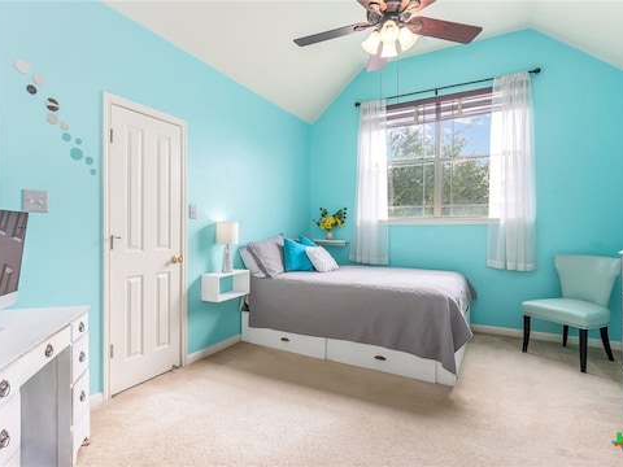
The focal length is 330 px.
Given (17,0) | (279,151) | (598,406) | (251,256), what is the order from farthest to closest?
(279,151) > (251,256) > (598,406) > (17,0)

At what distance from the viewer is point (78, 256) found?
78.6 inches

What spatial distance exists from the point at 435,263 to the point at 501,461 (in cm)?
245

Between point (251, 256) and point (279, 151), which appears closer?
point (251, 256)

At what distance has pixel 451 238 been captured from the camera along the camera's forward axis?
384 cm

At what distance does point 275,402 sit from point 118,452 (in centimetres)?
91

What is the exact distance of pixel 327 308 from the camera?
9.36ft

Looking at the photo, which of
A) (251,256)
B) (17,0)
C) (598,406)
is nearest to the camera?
(17,0)

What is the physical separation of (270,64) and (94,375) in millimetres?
3096

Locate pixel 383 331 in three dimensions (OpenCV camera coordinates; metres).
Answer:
(0.56, 0.78, 2.62)

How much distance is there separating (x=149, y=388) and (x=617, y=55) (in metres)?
4.77

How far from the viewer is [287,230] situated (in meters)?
4.19

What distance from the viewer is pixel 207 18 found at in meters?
2.56

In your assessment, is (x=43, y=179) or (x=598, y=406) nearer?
(x=43, y=179)

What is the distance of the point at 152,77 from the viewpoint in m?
2.46

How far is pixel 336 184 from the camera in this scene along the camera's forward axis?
4.49 meters

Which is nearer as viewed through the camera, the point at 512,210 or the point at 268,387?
the point at 268,387

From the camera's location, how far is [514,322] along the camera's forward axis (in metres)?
3.59

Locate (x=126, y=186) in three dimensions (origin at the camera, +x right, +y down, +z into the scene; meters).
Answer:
(-1.33, -0.34, 2.29)

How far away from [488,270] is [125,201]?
3.61 meters

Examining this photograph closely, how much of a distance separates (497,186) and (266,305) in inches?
107

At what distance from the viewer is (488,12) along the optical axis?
324 cm

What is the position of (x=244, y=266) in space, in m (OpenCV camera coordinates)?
(-0.70, 0.34, 3.38)
